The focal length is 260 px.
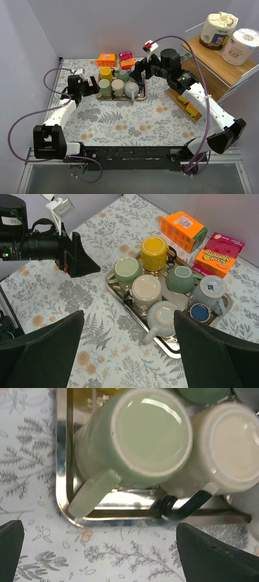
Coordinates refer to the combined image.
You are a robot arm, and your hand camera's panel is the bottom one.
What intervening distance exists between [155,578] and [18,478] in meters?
0.186

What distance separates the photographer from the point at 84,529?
0.884 ft

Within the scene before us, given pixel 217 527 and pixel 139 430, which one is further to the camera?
pixel 217 527

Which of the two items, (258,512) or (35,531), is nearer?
(35,531)

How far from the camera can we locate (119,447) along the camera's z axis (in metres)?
0.197

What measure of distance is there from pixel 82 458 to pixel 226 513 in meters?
0.200

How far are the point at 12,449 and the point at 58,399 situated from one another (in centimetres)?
6.9

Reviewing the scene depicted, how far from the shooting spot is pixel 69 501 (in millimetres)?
256

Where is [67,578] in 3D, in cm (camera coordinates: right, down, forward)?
(-6.3, 9.5, 25.8)

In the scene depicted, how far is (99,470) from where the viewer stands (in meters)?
0.215

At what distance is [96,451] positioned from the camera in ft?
0.688

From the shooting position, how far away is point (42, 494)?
254 mm

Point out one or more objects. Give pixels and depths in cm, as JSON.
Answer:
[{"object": "cream mug", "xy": [232, 446], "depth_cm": 24.7}, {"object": "light green mug", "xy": [150, 436], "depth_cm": 20.8}]

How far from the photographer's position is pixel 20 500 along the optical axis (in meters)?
0.245

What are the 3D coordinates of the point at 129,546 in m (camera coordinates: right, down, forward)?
(0.000, 0.069, 0.289)

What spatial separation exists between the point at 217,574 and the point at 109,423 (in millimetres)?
133

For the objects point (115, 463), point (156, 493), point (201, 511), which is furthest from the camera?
point (201, 511)

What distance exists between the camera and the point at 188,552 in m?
0.132
